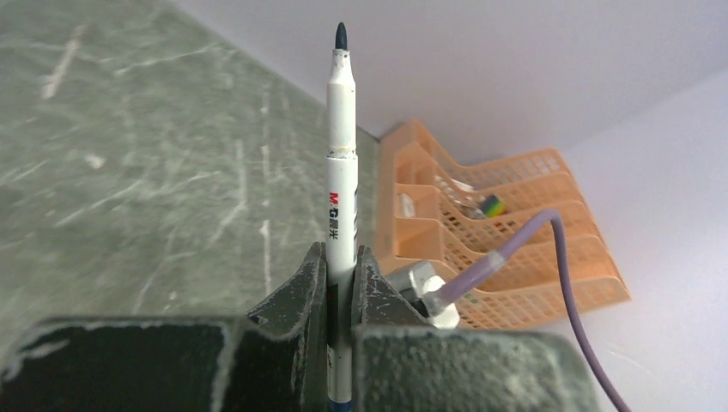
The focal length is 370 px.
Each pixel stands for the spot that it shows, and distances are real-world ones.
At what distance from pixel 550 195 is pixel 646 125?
0.28m

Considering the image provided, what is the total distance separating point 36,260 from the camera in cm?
26.0

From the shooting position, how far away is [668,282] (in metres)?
0.69

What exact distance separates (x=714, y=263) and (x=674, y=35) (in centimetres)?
41.3

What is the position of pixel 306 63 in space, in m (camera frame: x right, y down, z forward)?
(-0.096, -0.242, 0.620)

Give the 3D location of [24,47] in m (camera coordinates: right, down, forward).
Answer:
(-0.294, -0.139, 0.319)

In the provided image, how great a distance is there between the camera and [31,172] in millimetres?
281

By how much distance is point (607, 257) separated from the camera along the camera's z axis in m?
0.63

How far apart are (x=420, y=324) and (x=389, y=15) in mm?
584

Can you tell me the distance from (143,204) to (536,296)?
1.877ft

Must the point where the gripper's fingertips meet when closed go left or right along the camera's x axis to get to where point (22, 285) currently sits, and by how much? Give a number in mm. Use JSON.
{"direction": "left", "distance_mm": 225}

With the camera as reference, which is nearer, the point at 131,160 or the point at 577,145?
the point at 131,160

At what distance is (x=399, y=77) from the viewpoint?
0.67m

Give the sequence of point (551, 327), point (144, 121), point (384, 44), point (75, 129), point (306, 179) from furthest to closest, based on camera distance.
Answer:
1. point (551, 327)
2. point (384, 44)
3. point (306, 179)
4. point (144, 121)
5. point (75, 129)

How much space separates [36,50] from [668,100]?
3.437 feet

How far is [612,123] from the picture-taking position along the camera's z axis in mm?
836

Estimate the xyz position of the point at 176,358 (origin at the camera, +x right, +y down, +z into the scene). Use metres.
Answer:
(-0.016, 0.013, 0.032)

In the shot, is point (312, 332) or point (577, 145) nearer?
point (312, 332)

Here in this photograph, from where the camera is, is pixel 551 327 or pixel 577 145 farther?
pixel 577 145

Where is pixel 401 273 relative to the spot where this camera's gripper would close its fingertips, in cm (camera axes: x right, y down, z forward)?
(2.8, 2.0, 6.3)

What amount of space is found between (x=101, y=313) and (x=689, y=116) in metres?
1.02

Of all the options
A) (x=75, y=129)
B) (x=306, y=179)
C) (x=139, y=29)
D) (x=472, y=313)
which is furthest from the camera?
(x=472, y=313)

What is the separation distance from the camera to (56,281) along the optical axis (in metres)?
0.26

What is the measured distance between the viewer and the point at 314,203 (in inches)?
20.86

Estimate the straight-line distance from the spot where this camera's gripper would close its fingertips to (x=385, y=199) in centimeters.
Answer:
50.2

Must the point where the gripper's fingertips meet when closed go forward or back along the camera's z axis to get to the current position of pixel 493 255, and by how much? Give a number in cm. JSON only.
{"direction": "forward", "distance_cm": 4.1}

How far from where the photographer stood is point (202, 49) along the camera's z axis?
491 millimetres
